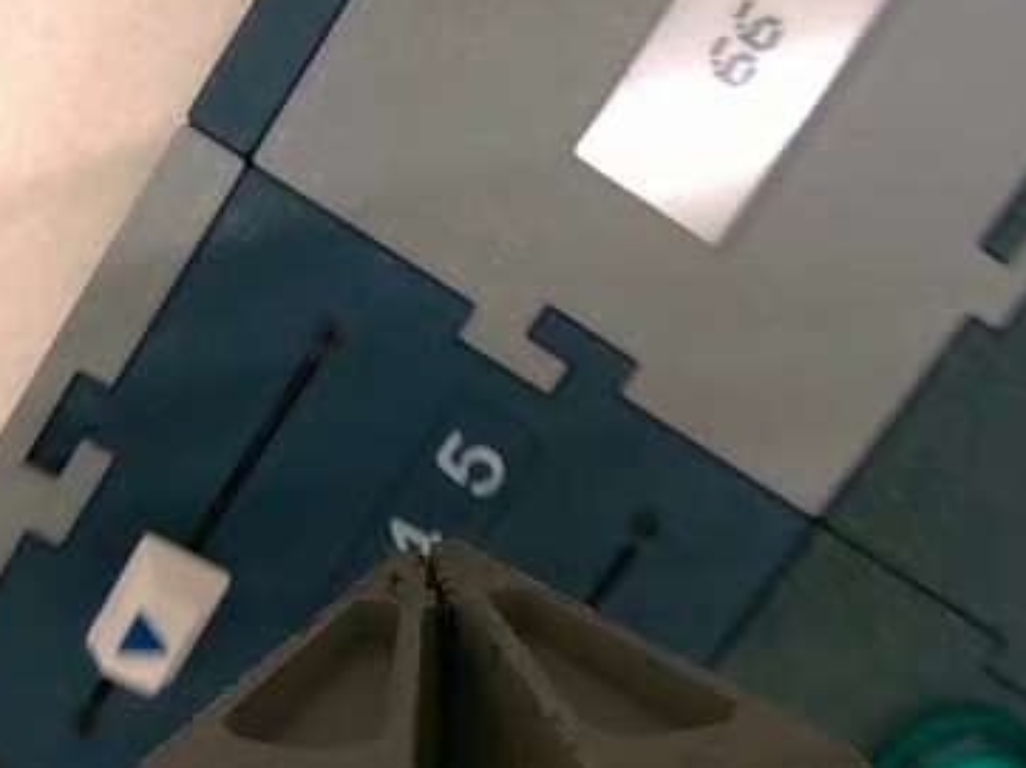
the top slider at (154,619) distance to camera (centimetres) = 16.9
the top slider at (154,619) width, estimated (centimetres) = 1.4
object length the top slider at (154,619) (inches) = 0.9
